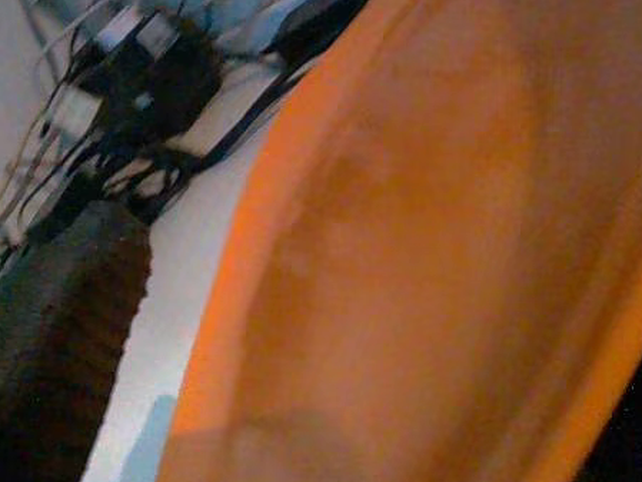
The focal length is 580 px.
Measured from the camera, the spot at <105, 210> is 9.4 cm away.
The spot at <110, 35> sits 55.9 cm from the camera.
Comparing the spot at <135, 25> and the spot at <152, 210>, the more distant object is the spot at <135, 25>.
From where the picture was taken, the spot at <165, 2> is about 57.6 cm away.
